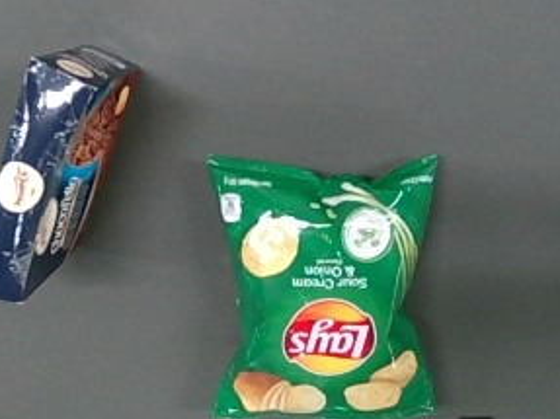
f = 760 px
The range from the camera to the spot at pixel (x=328, y=125) is 0.552 metres.
The distance between the lens and the spot at pixel (x=67, y=182) is 0.474 metres.
The vector from the spot at pixel (x=375, y=244) to the spot at pixel (x=377, y=195) has a length of 0.035 metres.
